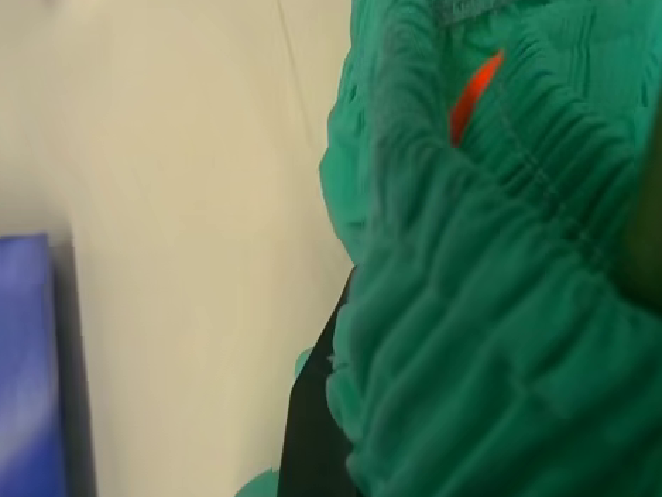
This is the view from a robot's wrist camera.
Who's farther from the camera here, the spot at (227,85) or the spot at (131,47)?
the spot at (131,47)
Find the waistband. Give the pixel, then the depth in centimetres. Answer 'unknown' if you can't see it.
(518,329), 6.9 cm
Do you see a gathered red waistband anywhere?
no
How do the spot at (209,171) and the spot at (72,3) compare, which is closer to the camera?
the spot at (209,171)
